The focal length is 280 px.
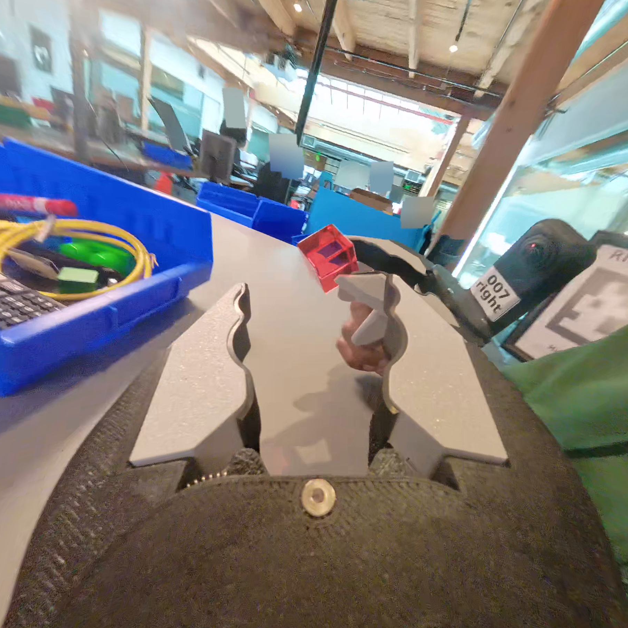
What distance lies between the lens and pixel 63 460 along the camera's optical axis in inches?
5.98

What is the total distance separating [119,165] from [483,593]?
2410 millimetres

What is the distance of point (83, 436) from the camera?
16.5 cm

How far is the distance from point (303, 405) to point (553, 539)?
202mm

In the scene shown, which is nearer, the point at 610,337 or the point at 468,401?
the point at 468,401

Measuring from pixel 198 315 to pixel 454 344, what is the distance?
0.915 feet

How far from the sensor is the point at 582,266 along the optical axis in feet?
0.605

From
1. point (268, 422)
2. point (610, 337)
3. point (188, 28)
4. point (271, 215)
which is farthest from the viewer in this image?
point (188, 28)

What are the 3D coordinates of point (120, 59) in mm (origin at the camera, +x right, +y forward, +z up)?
(-3172, 4526, 4176)

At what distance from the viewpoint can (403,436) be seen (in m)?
0.069

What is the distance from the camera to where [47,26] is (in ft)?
13.014

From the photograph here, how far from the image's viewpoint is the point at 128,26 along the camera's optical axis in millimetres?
4463

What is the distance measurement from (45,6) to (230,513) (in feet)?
22.586

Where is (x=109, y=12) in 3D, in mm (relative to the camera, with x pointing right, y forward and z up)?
(-2164, 2917, 3201)

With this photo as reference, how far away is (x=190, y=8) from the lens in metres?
4.747

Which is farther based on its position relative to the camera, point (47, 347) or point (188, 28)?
point (188, 28)

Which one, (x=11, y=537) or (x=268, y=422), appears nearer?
(x=11, y=537)

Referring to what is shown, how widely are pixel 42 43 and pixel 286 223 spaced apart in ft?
20.176

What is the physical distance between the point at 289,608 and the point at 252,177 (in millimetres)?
4036

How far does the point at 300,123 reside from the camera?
1451mm

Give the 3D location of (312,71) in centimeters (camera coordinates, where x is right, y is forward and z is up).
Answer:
(-0.8, 135.8, 120.4)

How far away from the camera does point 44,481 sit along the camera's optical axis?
14.2 cm

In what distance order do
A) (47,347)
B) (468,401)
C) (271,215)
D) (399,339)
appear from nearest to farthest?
(468,401), (399,339), (47,347), (271,215)
